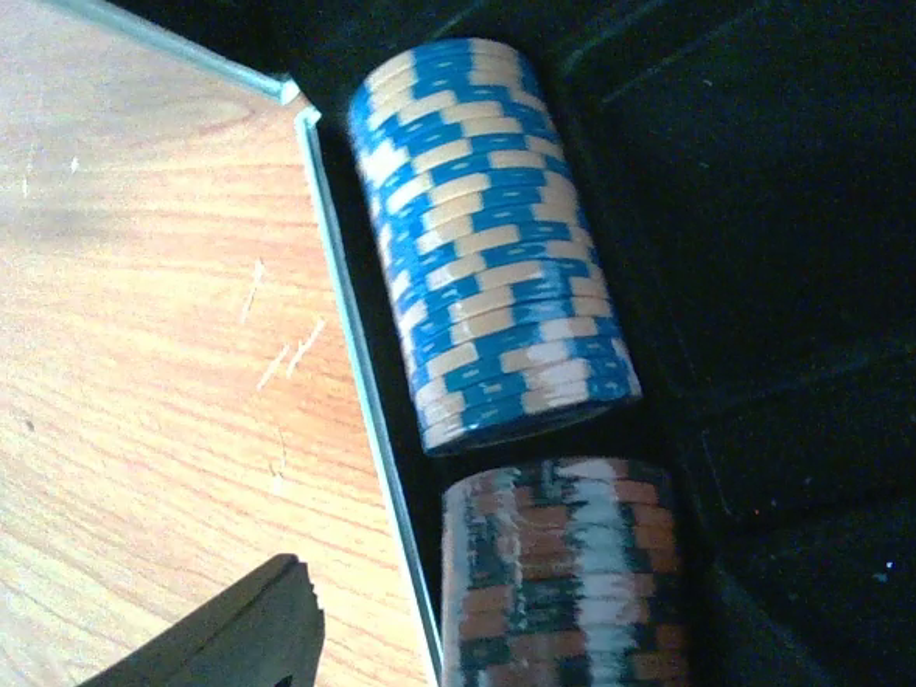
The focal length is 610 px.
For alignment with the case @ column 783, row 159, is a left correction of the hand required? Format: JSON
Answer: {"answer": false}
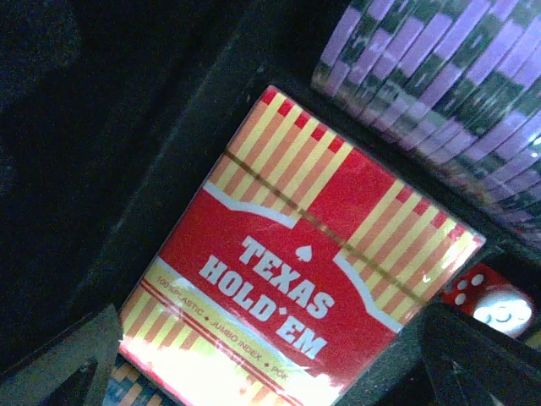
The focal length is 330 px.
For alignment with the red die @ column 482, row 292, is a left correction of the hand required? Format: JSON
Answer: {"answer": false}
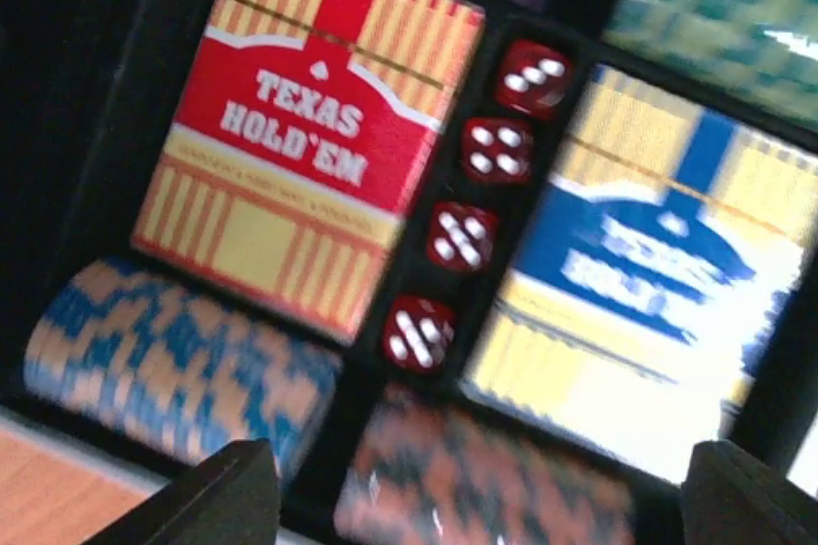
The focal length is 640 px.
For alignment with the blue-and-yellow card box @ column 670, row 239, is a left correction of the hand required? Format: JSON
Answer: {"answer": false}
